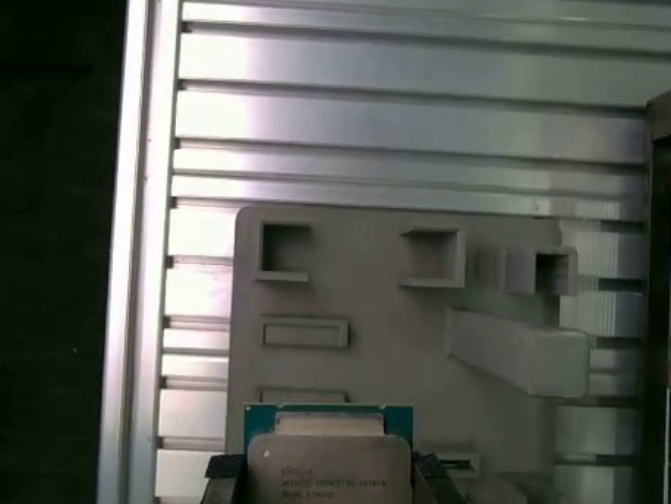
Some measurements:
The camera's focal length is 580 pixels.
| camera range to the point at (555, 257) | 14.6 in. |
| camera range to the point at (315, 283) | 15.1 in. |
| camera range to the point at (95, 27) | 46.5 in. |
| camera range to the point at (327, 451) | 5.8 in. |
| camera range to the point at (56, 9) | 46.1 in. |
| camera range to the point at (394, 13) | 15.8 in. |
